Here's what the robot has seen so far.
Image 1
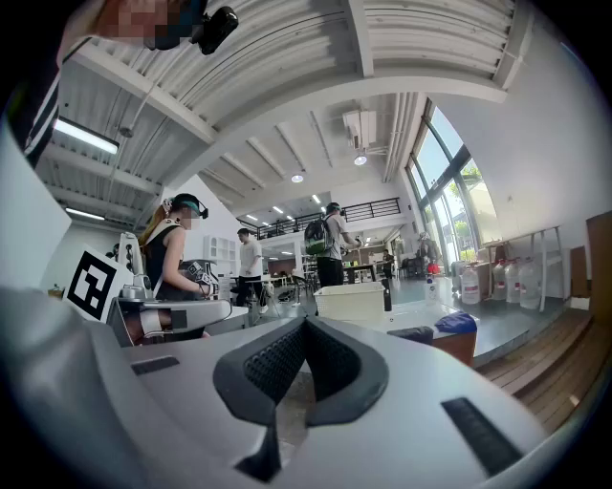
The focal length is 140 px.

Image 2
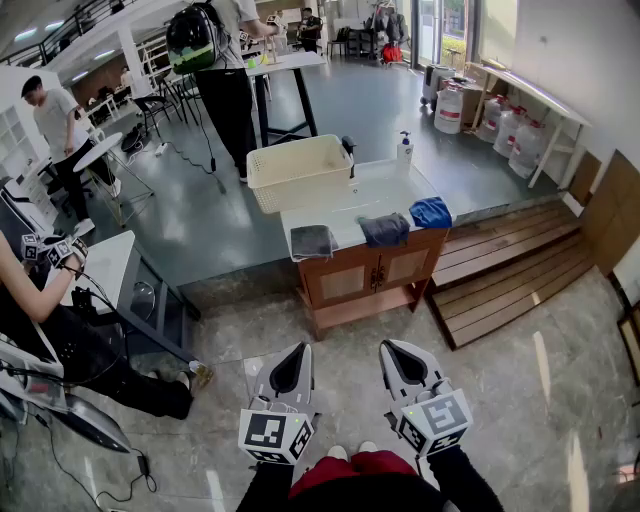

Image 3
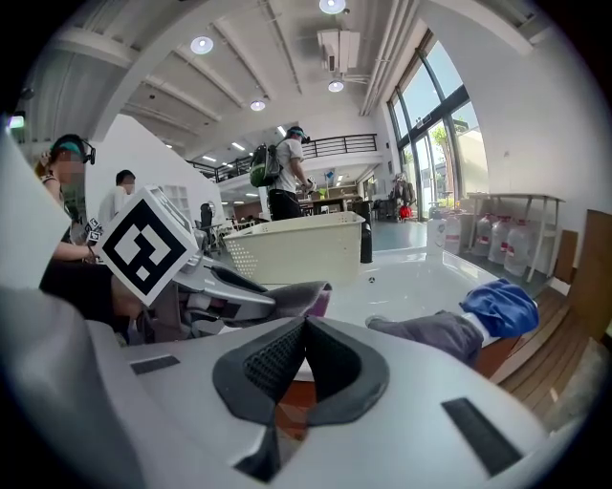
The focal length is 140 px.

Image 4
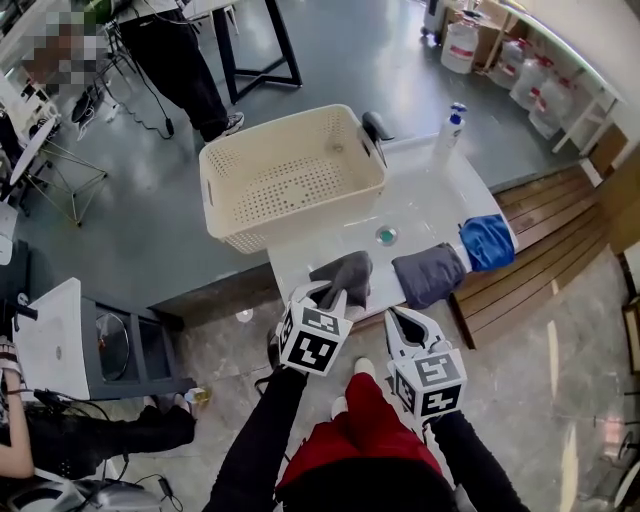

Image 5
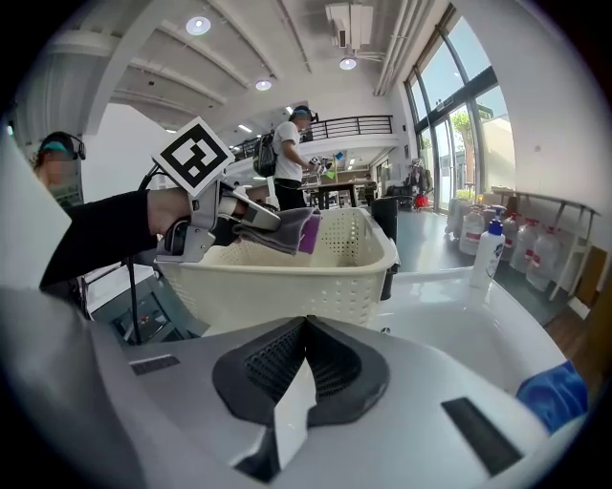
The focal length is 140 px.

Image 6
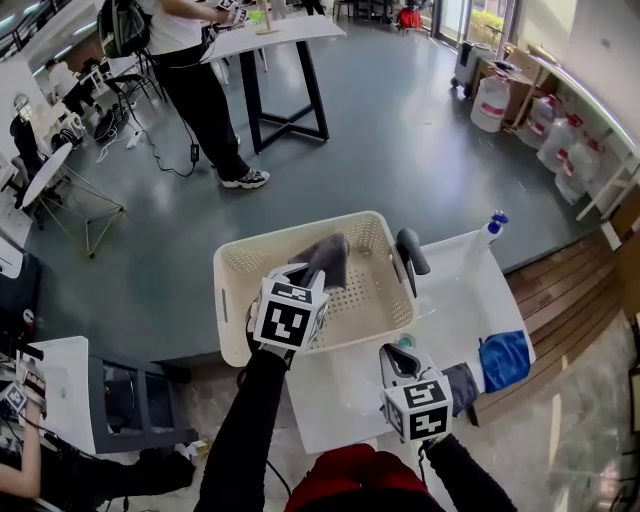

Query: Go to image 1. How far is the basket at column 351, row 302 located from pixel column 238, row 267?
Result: They're about 4.50 meters apart.
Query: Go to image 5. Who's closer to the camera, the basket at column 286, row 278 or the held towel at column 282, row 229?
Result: The basket is the nearer one.
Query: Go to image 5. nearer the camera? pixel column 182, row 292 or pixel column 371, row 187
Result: Pixel column 182, row 292, it seems.
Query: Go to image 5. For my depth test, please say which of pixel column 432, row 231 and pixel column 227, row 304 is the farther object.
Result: The farther one is pixel column 432, row 231.
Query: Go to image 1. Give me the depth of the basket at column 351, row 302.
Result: The basket at column 351, row 302 sits about 0.64 meters away.
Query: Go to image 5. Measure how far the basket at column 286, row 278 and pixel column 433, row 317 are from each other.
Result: 0.27 meters
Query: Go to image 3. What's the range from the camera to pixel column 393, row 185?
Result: 4.12 meters.
